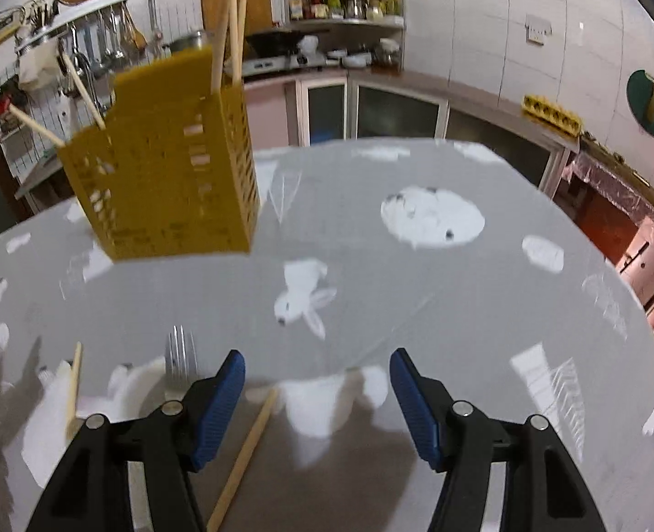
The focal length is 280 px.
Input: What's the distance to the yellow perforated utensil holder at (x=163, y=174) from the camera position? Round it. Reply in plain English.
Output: Its depth is about 7 inches.
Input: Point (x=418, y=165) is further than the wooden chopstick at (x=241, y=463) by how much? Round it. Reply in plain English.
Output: Depth difference is 9 inches.
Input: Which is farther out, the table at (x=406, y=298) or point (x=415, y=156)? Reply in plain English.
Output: Looks like point (x=415, y=156).
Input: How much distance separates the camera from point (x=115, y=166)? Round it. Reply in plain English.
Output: Approximately 6 inches.
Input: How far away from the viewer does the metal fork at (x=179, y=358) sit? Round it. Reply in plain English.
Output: Estimated at 6 inches.
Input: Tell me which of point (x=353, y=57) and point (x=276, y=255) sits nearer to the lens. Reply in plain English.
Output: It's point (x=276, y=255).
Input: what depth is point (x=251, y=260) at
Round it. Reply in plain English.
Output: 9 inches.
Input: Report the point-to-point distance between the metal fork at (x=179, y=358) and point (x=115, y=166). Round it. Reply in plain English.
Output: Best guess: 6 inches.
